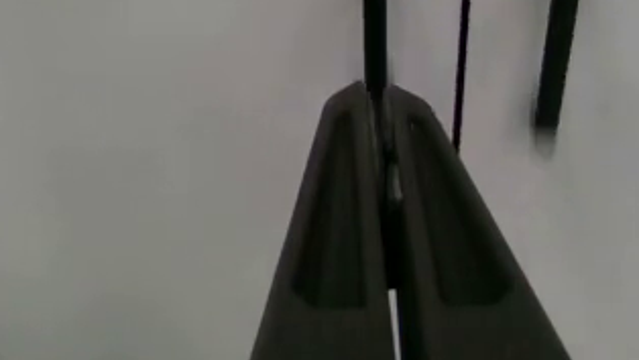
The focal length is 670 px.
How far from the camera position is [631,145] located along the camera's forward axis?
1.041 feet

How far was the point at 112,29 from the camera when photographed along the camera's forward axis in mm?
347

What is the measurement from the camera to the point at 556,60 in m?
0.282

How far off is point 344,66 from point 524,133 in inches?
3.73

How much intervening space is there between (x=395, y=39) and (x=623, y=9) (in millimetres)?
102

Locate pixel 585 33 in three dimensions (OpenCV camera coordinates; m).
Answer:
(0.120, -0.066, 0.294)

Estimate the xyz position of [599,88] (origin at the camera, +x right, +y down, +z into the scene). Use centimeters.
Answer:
(13.1, -4.3, 30.6)

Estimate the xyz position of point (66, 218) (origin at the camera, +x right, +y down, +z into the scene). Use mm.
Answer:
(-161, 24, 429)

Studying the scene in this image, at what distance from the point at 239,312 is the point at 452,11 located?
0.784 ft

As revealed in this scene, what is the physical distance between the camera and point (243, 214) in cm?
39.3

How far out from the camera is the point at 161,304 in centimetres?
44.9

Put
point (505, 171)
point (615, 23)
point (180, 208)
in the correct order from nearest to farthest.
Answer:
point (615, 23) → point (505, 171) → point (180, 208)

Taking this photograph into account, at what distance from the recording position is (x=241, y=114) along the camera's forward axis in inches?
14.07

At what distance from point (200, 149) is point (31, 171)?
118mm

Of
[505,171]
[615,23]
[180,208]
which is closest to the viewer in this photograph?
[615,23]

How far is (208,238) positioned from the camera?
1.345 feet

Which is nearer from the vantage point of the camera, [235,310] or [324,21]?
[324,21]

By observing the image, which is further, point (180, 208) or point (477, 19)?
point (180, 208)

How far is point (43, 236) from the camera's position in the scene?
1.453 ft

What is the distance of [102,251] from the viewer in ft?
1.433

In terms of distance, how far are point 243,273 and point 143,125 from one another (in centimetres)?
11.1

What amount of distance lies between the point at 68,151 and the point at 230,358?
0.176 m

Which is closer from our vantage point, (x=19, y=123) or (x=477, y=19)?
(x=477, y=19)
